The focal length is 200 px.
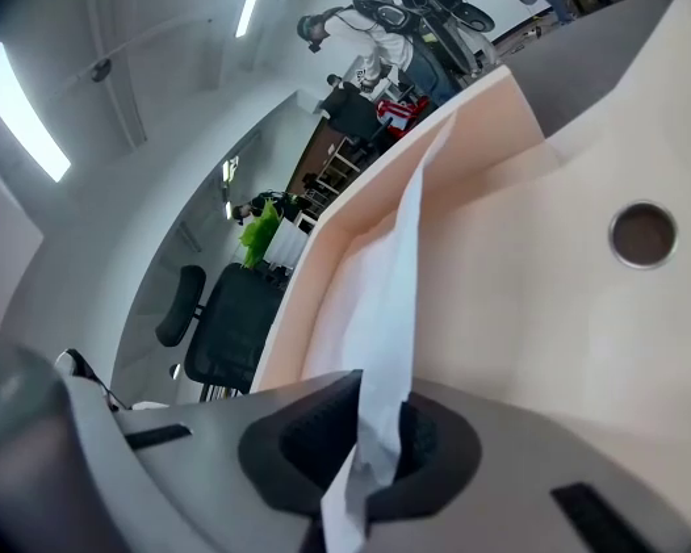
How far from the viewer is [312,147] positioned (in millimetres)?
4611

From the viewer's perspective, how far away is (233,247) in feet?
22.79

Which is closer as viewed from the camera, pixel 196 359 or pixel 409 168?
pixel 409 168

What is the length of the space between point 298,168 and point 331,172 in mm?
995

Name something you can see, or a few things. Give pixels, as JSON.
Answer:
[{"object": "sheet", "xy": [393, 280]}, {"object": "envelope", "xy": [558, 305]}]

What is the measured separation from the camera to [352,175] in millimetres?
4733

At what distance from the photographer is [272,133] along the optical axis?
4.37 metres

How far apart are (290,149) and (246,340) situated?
553.7 centimetres

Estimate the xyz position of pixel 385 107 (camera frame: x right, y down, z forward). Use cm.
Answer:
(28.7, -135.0, 126.9)

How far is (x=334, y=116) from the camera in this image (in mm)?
1403

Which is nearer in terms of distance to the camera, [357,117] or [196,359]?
[196,359]

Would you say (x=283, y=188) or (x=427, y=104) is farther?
(x=283, y=188)

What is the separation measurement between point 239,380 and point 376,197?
904 millimetres

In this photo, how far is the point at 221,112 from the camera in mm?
2413

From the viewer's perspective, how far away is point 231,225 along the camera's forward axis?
22.745 feet

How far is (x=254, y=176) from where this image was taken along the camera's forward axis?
6.10 m

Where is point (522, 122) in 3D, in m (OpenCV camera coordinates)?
(0.094, -0.085, 0.066)

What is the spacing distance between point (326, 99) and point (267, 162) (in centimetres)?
495.9
